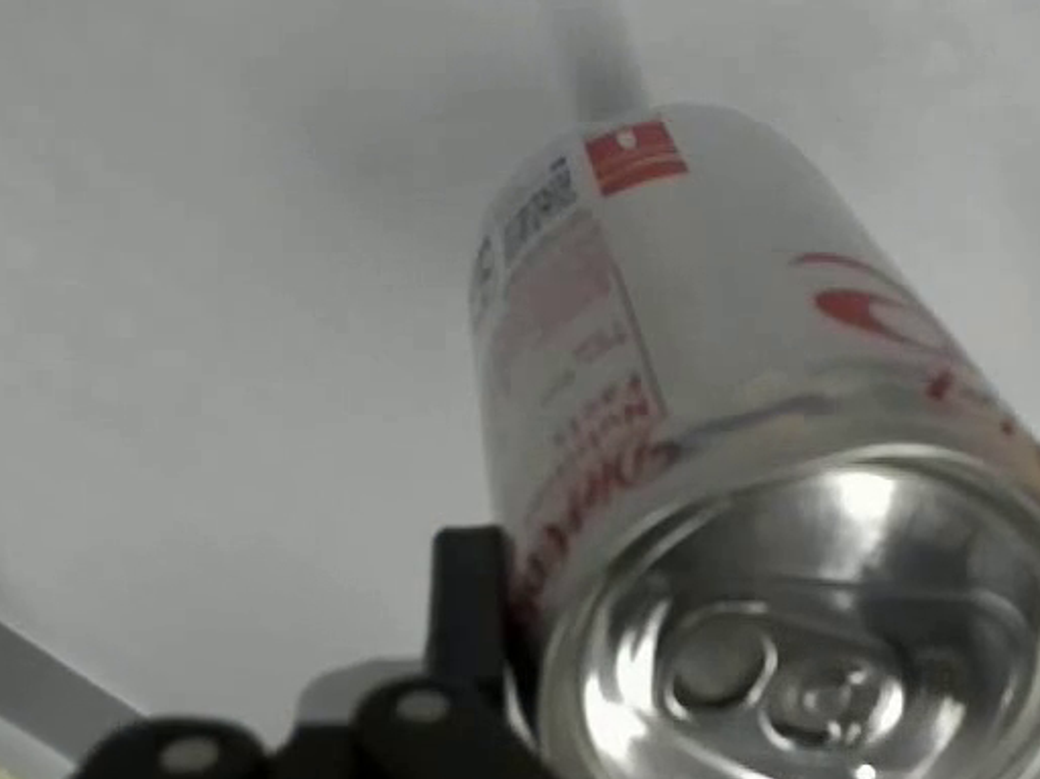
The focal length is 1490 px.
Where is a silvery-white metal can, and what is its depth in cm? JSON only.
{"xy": [809, 568], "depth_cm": 14.0}
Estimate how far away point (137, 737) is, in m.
0.117
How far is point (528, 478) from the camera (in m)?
0.156
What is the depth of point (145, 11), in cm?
24.7
